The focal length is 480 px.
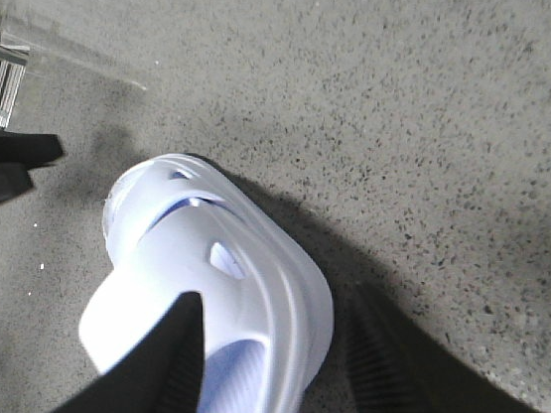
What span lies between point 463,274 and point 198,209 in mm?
135

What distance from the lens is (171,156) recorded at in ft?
1.192

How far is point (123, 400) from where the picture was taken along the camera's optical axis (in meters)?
0.072

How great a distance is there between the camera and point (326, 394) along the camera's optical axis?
0.251 meters

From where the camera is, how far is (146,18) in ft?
1.615

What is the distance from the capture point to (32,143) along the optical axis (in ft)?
1.261

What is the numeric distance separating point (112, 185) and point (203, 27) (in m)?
0.174

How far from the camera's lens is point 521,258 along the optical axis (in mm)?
197

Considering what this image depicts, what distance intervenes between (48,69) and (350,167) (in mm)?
579

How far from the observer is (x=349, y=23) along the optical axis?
288mm

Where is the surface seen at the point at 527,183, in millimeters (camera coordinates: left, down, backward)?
(-104, -10, -201)

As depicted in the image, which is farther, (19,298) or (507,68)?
(19,298)

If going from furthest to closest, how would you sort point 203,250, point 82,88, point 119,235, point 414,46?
point 82,88
point 119,235
point 414,46
point 203,250

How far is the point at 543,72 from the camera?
204 mm

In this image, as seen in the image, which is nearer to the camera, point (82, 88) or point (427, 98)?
point (427, 98)

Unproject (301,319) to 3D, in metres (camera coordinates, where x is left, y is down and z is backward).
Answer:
(-0.010, 0.046, -0.199)

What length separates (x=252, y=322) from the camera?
0.196 meters

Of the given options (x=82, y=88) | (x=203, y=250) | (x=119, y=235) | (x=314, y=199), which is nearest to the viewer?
(x=203, y=250)

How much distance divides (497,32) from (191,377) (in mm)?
206

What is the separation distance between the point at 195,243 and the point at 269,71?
0.507 ft

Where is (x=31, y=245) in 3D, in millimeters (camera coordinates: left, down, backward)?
(293, 47, -590)

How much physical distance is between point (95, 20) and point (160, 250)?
1.543 ft

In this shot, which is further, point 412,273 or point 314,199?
point 314,199
